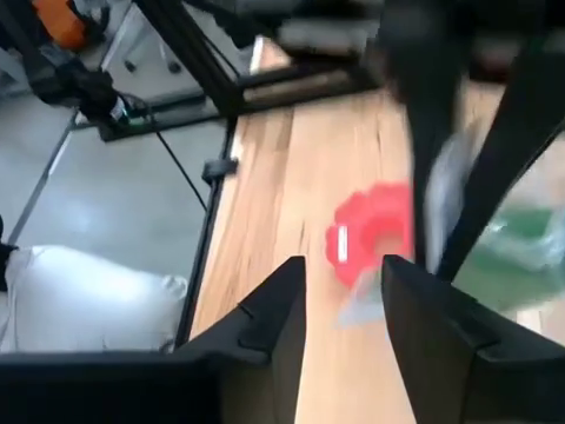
Please give distance of the surface at (383, 180) from the surface at (6, 108).
Options: 628.8 cm | 351.6 cm
=> 351.6 cm
Give the depth of the surface at (399, 34) relative to the camera.
Options: 11.5 cm | 50.7 cm | 24.1 cm
=> 11.5 cm
Ranking the surface at (433, 330) and the surface at (248, 247) by distance from the camera, which comes out farther?
Options: the surface at (248, 247) | the surface at (433, 330)
=> the surface at (248, 247)
i need the depth for the surface at (383, 180)
Options: 80.0 cm | 141.4 cm | 45.3 cm | 25.6 cm
=> 45.3 cm
In this picture, how far from the camera is the surface at (193, 277)?
Options: 24.7 cm | 50.3 cm
=> 50.3 cm
